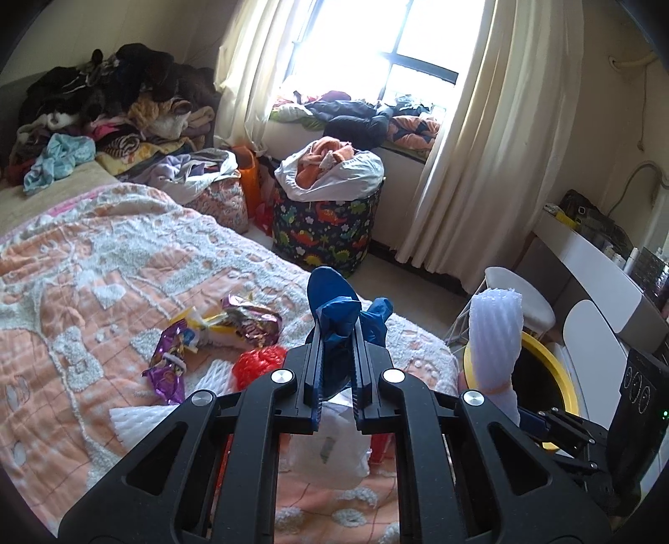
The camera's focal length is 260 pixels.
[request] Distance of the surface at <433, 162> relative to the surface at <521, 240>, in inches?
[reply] 25.4 in
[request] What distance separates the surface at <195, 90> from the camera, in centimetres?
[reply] 116.3 cm
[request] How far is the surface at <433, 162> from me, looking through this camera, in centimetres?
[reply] 112.0 cm
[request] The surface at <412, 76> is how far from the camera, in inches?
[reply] 63.2 in
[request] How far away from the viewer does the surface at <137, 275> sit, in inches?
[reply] 11.6 in
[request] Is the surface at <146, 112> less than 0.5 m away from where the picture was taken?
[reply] no
